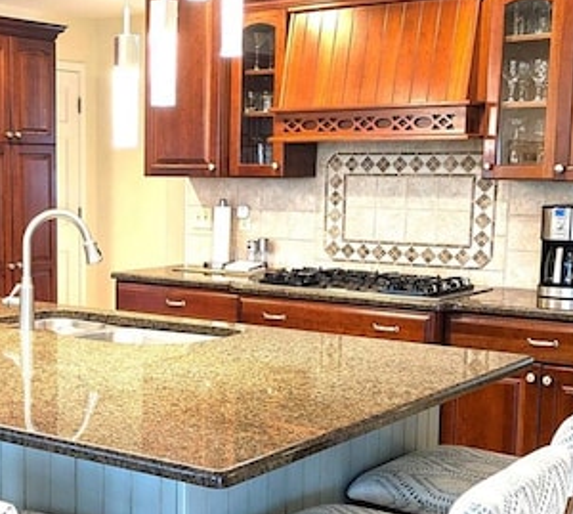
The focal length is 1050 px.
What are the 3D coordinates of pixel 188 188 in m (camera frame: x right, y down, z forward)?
(-0.53, -0.36, 5.58)

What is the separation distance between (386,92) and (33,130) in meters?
2.70

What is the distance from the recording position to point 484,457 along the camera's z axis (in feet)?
8.69

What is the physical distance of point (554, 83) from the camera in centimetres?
410

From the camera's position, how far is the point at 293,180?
17.1 feet

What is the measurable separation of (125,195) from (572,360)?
4403 millimetres

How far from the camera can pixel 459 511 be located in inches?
64.6

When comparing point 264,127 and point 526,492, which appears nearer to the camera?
point 526,492

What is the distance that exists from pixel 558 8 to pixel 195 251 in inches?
90.7

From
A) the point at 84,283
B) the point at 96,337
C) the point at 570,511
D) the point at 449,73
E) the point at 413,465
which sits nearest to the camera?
the point at 570,511

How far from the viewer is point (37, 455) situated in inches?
91.0

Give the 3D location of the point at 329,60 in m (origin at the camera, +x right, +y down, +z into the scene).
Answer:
(0.19, -0.87, 4.71)

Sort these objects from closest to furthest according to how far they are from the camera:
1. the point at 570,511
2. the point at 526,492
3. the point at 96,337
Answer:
the point at 526,492 → the point at 570,511 → the point at 96,337

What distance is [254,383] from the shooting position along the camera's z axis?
2.37 m

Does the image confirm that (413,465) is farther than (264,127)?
No

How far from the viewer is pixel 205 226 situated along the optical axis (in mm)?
5547

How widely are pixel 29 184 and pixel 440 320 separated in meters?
3.22

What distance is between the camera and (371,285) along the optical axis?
446cm

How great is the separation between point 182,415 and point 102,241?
5738 millimetres

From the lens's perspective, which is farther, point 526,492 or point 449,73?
point 449,73

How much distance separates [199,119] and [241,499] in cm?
317

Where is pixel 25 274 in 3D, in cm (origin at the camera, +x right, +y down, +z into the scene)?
(-78, 5, 309)

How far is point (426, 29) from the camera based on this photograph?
175 inches
